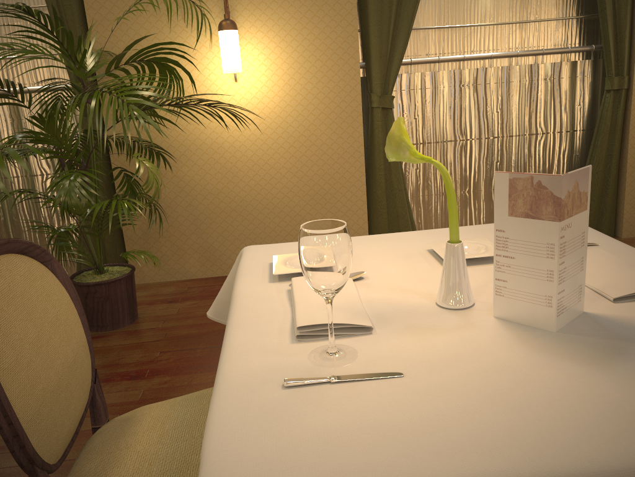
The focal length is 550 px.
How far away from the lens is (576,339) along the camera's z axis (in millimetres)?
921

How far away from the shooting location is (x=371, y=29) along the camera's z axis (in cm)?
350

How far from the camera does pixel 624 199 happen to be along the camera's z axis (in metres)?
3.91

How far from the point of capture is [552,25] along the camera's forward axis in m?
3.78

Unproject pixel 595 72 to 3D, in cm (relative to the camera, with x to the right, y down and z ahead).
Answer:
(194, -116, 384)

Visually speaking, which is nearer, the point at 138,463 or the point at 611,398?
the point at 611,398

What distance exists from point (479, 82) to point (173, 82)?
210 centimetres

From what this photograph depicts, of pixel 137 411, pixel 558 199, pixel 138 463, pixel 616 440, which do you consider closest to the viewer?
pixel 616 440

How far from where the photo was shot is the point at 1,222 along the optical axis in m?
3.77

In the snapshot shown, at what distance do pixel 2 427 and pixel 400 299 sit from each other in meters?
0.76

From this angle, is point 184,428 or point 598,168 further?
point 598,168

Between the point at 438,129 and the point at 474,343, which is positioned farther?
the point at 438,129

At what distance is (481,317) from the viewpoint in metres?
1.03

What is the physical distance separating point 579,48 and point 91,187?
10.9ft

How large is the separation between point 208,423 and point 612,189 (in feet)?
12.8

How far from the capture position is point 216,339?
2813mm

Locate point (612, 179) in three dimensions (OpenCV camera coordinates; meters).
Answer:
(2.09, -0.41, 3.88)

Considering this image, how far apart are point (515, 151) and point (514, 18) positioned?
897 millimetres

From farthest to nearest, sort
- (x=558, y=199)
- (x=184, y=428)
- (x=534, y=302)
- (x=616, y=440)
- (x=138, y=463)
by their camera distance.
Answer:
(x=184, y=428) > (x=138, y=463) > (x=534, y=302) > (x=558, y=199) > (x=616, y=440)

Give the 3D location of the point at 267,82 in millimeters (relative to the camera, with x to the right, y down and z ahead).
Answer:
(-318, -993, 3502)

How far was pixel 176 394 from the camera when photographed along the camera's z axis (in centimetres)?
231

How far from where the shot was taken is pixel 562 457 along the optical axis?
0.64 metres

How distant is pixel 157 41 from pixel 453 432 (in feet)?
10.7
